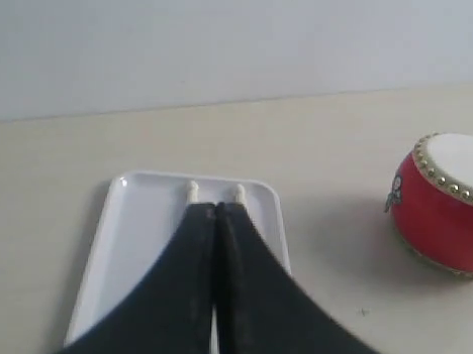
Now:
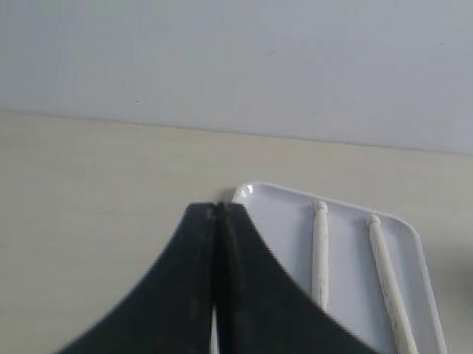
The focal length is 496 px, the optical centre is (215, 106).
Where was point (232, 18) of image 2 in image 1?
[83, 6]
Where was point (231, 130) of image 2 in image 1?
[104, 112]
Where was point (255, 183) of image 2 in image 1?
[130, 172]
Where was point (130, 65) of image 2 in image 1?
out of view
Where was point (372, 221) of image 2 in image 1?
[238, 192]
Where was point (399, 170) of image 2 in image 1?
[264, 127]
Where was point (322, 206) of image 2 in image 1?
[194, 186]
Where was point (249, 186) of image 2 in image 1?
[122, 178]
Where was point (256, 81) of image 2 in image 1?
[119, 63]
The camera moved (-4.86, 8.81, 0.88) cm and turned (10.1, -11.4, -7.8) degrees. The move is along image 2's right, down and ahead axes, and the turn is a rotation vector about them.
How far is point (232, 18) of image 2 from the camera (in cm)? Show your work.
In image 1: (83, 6)
Lens distortion: small
Corrected for the turn = (83, 6) rotated by (-10.1, 11.4, 7.8) degrees = (194, 87)
Disparity in y = 87 - 18 = 69 px
Pixels from centre = 87 - 106 = -19 px
Depth = (focal length * move down - pixels from centre * move ahead) / disparity = (496 * 8.81 - (-19) * 0.88) / 69 = (4369.76 - (-16.72)) / 69 = 4386.48 / 69 = 63.6 cm
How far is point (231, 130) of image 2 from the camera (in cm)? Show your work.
In image 1: (104, 112)
Lens distortion: small
Corrected for the turn = (104, 112) rotated by (-10.1, 11.4, 7.8) degrees = (198, 191)
Disparity in y = 191 - 130 = 61 px
Pixels from centre = 191 - 106 = 85 px
Depth = (focal length * move down - pixels from centre * move ahead) / disparity = (496 * 8.81 - 85 * 0.88) / 61 = (4369.76 - 74.8) / 61 = 4294.96 / 61 = 70.4 cm
